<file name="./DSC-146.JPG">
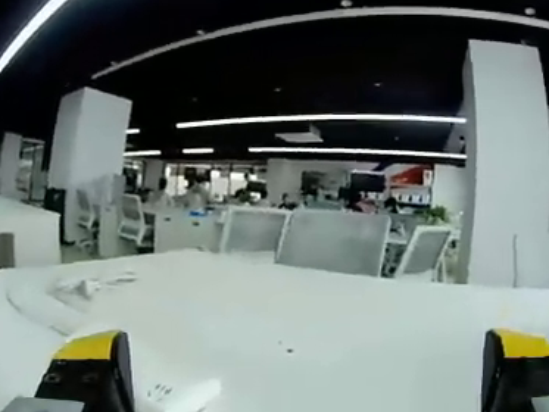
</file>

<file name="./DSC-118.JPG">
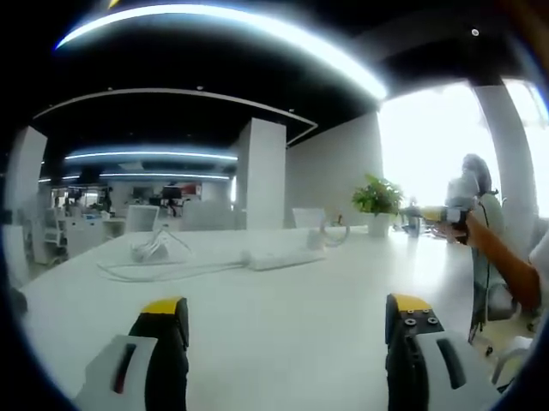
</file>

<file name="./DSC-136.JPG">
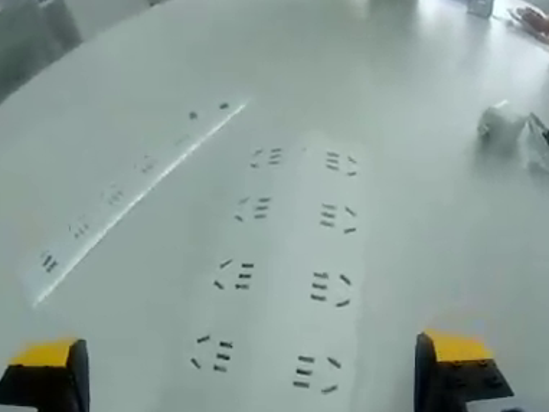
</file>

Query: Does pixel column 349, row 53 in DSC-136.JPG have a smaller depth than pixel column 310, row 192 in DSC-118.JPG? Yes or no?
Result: yes
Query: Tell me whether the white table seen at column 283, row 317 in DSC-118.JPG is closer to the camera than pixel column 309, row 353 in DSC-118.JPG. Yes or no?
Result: no
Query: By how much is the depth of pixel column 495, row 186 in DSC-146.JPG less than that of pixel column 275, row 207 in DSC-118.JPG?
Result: 1.16 meters
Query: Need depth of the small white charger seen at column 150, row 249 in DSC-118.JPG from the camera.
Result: 0.34 meters
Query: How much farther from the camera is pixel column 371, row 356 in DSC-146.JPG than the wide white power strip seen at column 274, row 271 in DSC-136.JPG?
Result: 0.24 meters
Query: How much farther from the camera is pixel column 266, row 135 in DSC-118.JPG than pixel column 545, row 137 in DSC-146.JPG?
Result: 1.20 meters
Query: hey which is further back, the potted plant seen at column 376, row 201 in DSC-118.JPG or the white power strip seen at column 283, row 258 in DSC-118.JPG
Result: the potted plant
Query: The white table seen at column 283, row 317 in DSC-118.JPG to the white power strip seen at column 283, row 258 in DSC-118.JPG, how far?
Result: 0.19 meters
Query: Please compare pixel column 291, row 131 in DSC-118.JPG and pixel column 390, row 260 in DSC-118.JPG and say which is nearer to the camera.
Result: pixel column 390, row 260 in DSC-118.JPG
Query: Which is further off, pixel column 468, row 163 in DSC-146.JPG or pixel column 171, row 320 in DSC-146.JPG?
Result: pixel column 468, row 163 in DSC-146.JPG
